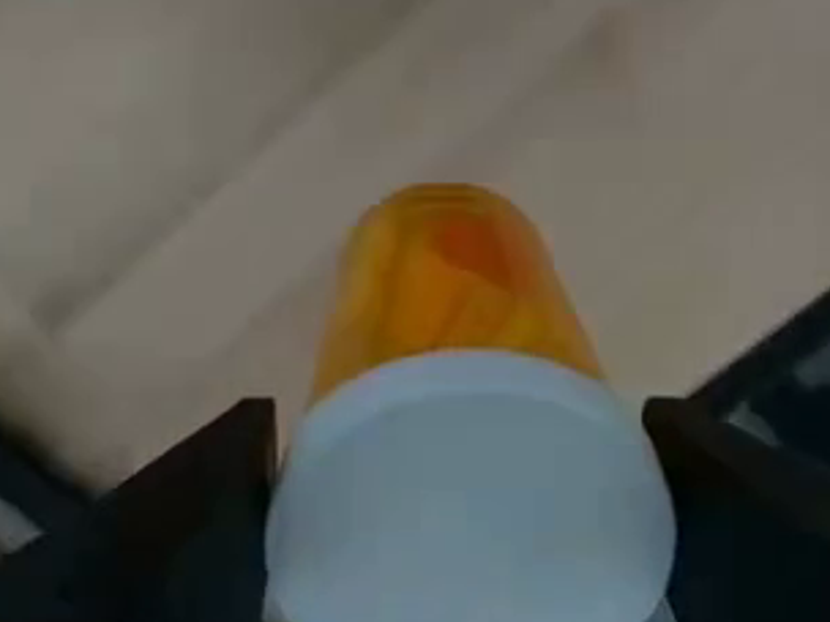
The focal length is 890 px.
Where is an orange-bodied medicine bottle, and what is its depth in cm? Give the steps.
Position in the image: (446, 446)
Endpoints: (311, 404), (671, 504)
Apparent span = √((671 - 311)² + (504 - 404)²) = 374 px
Physical span ≈ 3.9 cm
Depth = focal length · physical span / apparent span = 890 · 3.9 / 374 = 9.3 cm
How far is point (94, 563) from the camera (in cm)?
6.4
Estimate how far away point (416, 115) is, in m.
0.321
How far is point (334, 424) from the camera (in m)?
0.090
